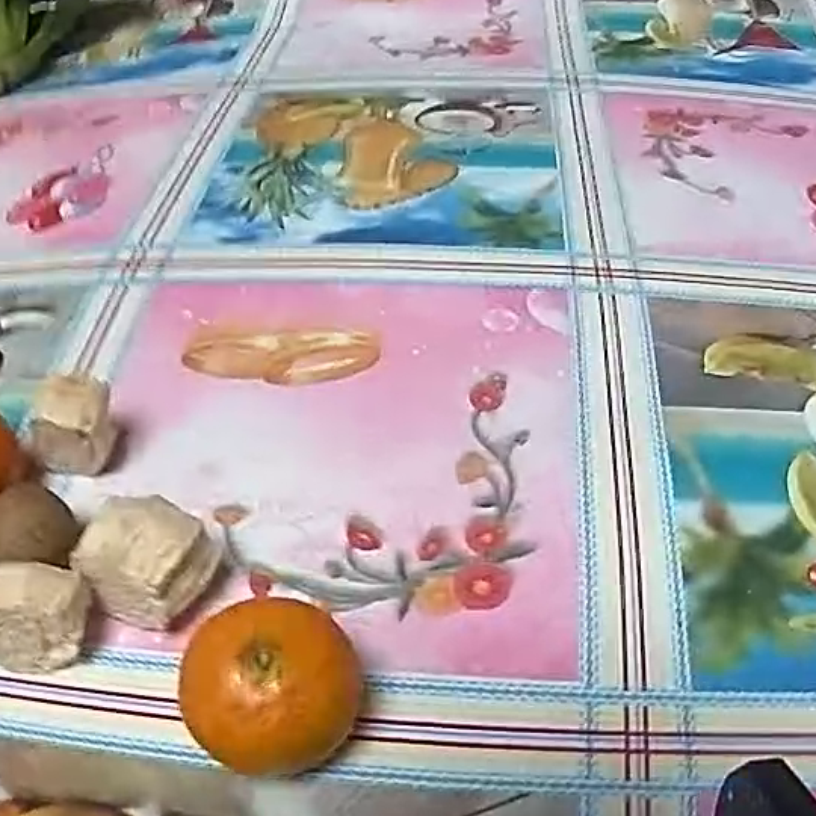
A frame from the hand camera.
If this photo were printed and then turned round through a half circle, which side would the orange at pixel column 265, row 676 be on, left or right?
right
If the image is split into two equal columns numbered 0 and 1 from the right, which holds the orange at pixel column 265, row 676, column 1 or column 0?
column 1
